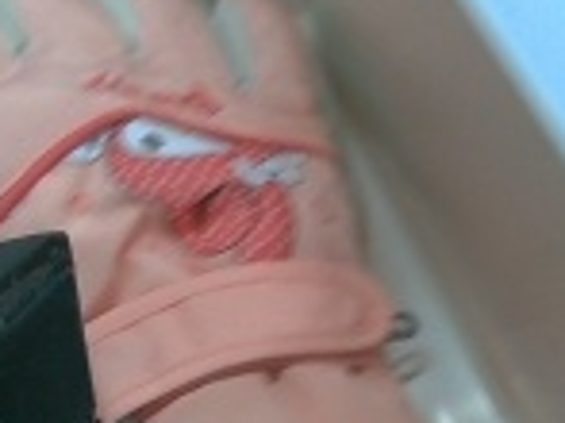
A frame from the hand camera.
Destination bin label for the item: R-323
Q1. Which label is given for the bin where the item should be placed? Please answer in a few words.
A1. Bin R-323

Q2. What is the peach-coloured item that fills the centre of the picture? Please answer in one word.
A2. Glove

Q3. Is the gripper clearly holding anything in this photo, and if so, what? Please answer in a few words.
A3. Nothing is clearly being held.

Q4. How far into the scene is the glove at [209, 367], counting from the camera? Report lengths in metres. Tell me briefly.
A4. The glove at [209, 367] sits about 0.172 metres away.

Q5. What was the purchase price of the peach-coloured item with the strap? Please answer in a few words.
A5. The photo cannot show its price.

